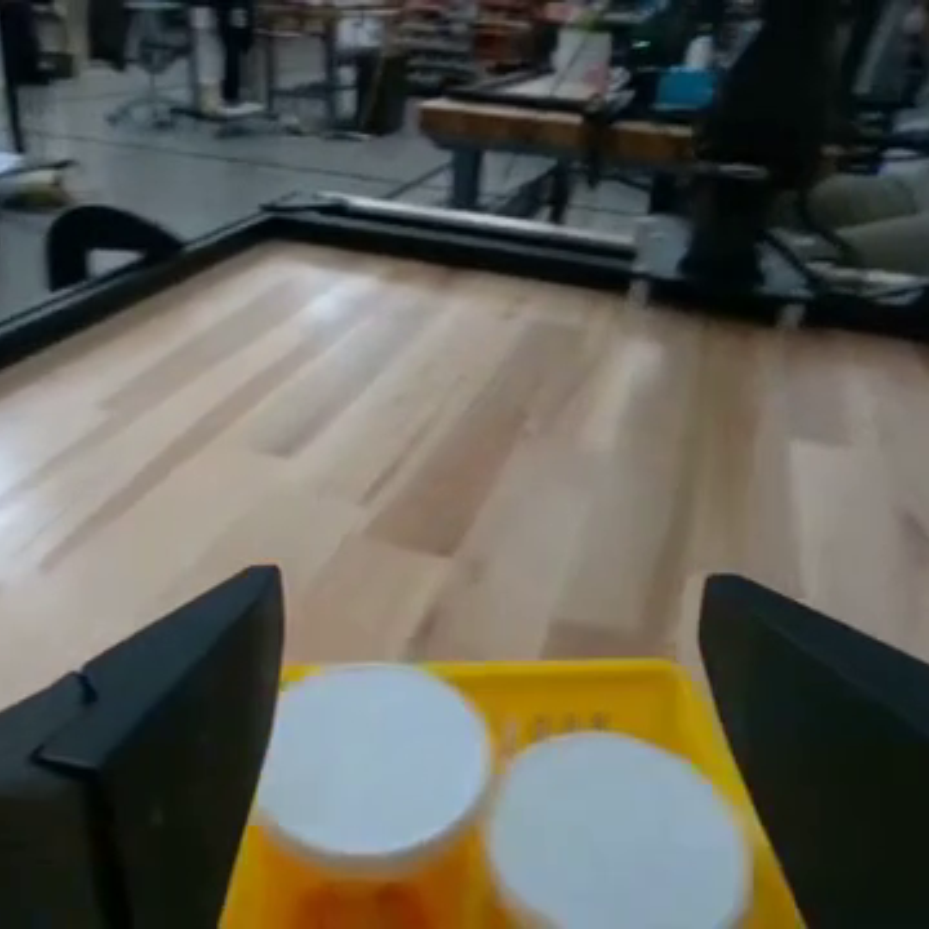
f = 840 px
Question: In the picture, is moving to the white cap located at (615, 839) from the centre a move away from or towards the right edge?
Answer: towards

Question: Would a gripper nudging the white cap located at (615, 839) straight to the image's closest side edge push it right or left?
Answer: right

